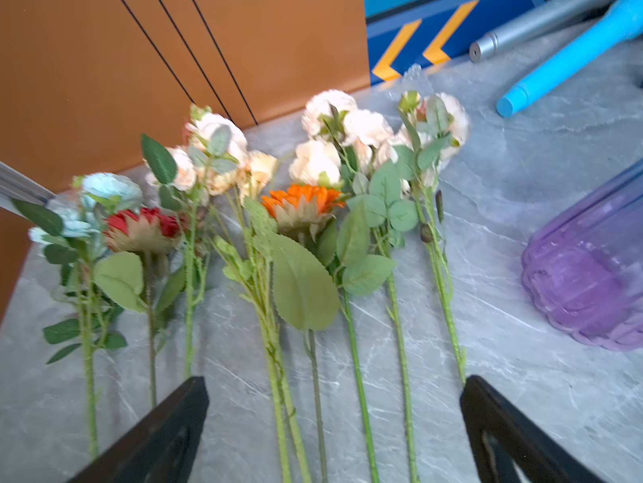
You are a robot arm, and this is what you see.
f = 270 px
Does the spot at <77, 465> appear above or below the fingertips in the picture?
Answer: In the picture, the spot at <77, 465> is below the fingertips.
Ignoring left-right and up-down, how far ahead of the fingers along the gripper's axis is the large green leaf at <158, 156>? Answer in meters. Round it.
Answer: About 0.24 meters along the axis.
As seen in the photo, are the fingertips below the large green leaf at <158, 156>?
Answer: Yes.
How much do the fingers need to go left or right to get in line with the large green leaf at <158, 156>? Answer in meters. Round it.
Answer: 0.20 meters to the left, more or less.
